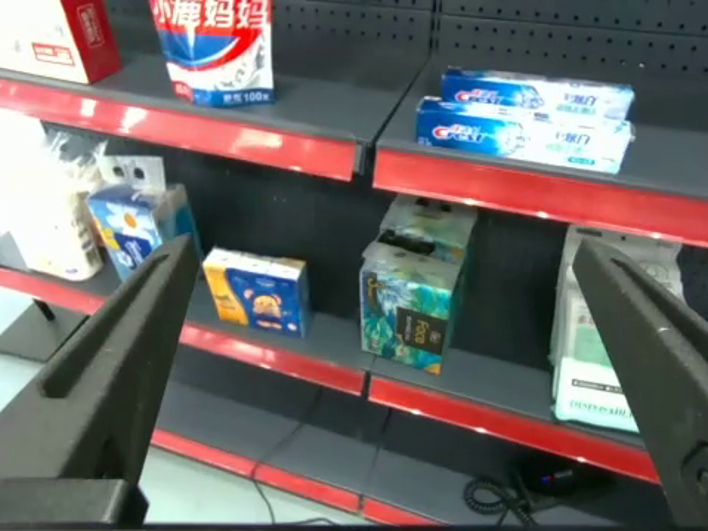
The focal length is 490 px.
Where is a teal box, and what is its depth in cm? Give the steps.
Position in the image: (141, 216)
Edge pixels: (102, 236), (190, 213)
Span in pixels = √((190 − 102)² + (236 − 213)²) = 91 px
Physical span ≈ 15.1 cm
Distance = focal length × physical span / span in pixels = 490 × 15.1 / 91 = 81.3 cm
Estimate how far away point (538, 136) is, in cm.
46.3
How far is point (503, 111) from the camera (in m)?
0.472
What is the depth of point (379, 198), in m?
0.870
